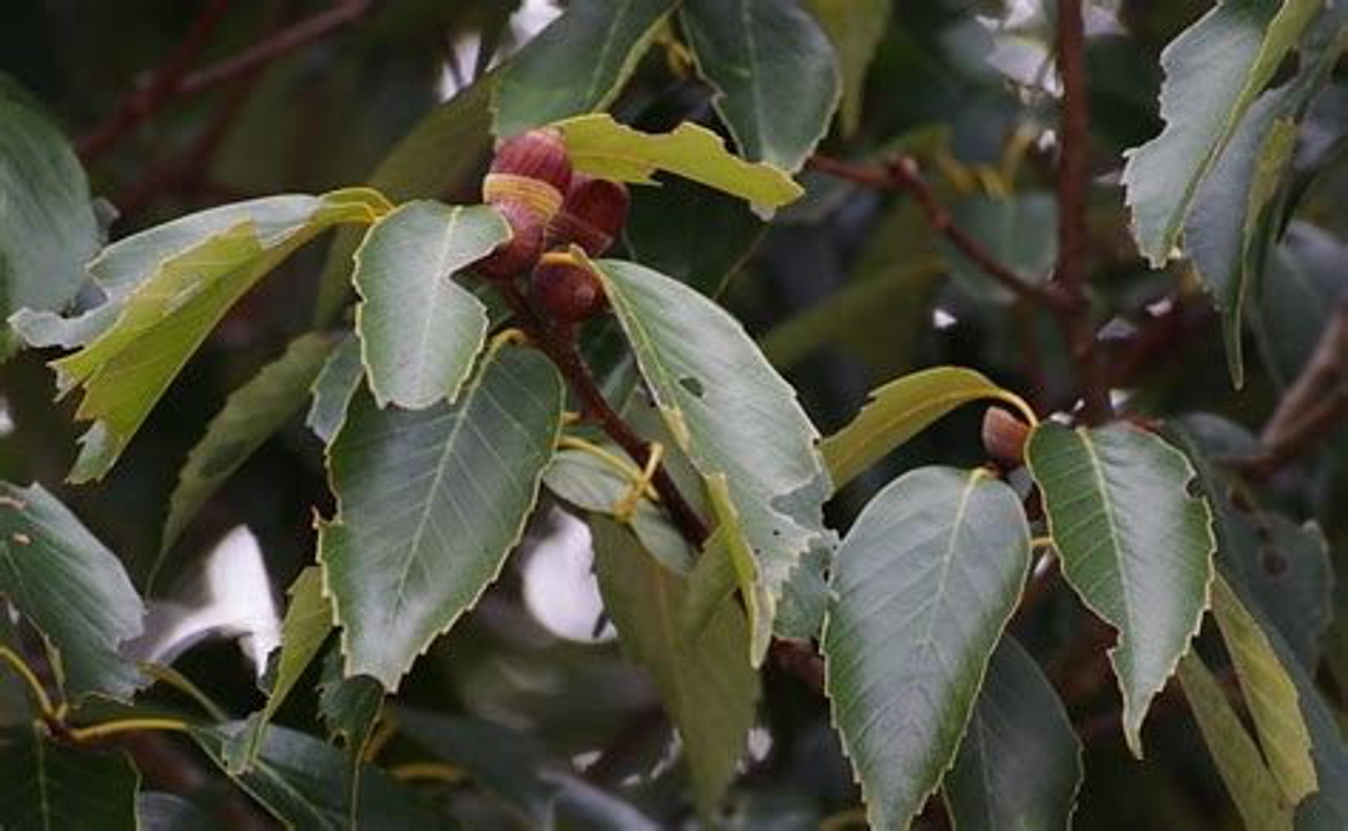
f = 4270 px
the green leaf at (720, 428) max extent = 7.4 cm
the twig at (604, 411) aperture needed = 0.4 cm
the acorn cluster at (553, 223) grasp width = 3.1 cm
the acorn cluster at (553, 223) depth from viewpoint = 83.0 cm
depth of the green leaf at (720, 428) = 79.1 cm
